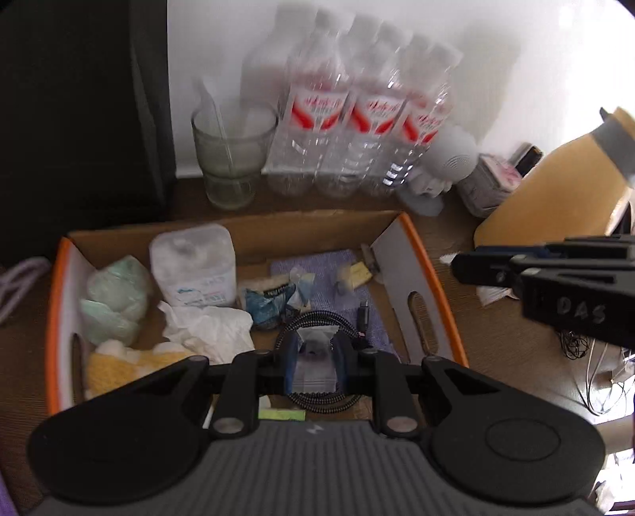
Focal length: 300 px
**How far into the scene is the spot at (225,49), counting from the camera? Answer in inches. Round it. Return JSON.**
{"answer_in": 9}

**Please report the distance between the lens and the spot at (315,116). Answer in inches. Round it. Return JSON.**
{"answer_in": 10}

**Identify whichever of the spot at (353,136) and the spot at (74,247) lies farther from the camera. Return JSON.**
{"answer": "spot at (353,136)"}

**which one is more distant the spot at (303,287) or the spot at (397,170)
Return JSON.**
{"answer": "spot at (397,170)"}

